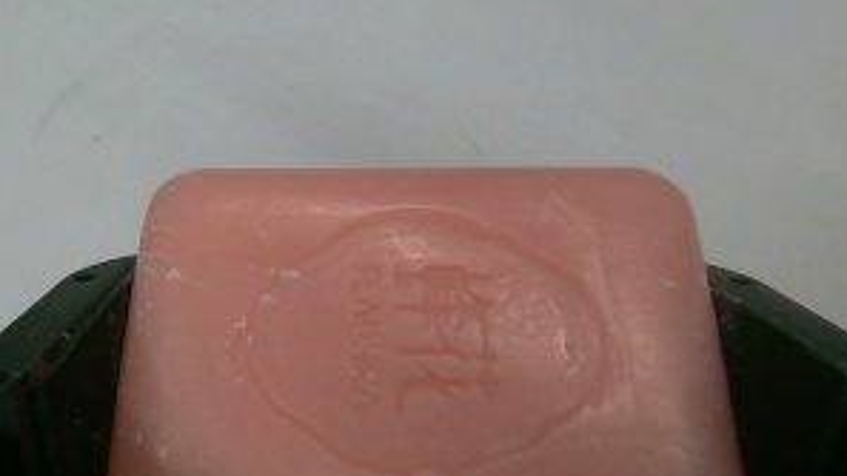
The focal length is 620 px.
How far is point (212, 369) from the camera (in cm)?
7.6
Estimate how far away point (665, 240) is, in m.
0.08
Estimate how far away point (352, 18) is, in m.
0.17
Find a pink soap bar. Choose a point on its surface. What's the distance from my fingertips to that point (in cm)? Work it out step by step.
Where the fingertips would meet: at (398, 303), depth: about 11.2 cm
Pink soap bar: at (423, 391), depth: about 7.3 cm
Ahead = object depth - fingertip depth = 7.3 - 11.2 = -3.9 cm
Right of the fingertips: about 0.0 cm
Down from the fingertips: about 0.8 cm
Total distance = sqrt(ahead^2 + right^2 + down^2) = sqrt((-3.9)^2 + 0.0^2 + 0.8^2) = 4.0 cm
